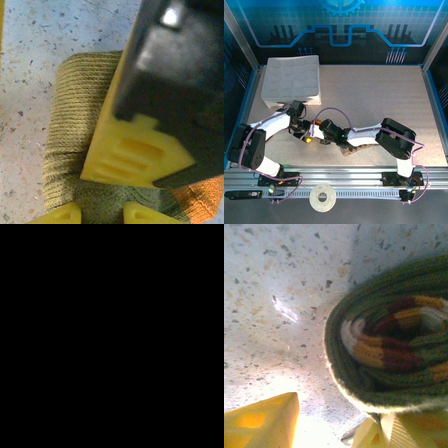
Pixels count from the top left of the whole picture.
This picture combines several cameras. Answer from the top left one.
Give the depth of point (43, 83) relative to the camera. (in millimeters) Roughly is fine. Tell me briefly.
About 133 mm.

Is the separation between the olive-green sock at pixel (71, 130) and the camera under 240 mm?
yes

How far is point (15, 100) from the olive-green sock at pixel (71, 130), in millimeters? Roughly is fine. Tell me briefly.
It comes to 43 mm.

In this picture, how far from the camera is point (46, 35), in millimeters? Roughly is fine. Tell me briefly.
About 144 mm.

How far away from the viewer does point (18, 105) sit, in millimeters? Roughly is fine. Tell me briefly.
It's 123 mm away.

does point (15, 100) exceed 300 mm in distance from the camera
no

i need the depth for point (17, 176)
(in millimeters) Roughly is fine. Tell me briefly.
About 112 mm.

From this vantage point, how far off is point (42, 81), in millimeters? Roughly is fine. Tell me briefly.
That's 133 mm.

